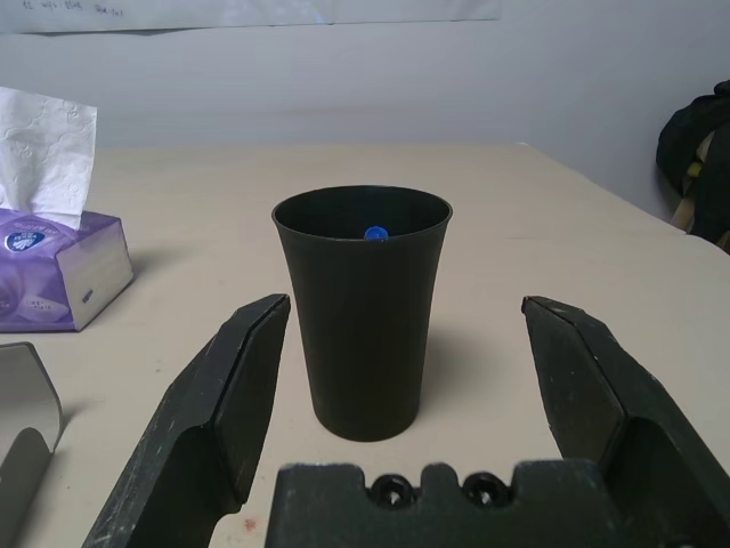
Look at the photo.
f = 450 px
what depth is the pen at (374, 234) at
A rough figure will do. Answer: approximately 18 centimetres
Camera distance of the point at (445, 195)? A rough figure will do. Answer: approximately 64 centimetres
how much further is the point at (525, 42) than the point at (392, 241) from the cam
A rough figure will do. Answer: approximately 102 centimetres
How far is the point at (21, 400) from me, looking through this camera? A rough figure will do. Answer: approximately 24 centimetres
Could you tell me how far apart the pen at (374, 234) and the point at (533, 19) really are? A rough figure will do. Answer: approximately 126 centimetres
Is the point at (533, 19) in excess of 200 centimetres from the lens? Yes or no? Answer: no
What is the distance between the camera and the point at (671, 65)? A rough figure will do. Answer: approximately 123 centimetres
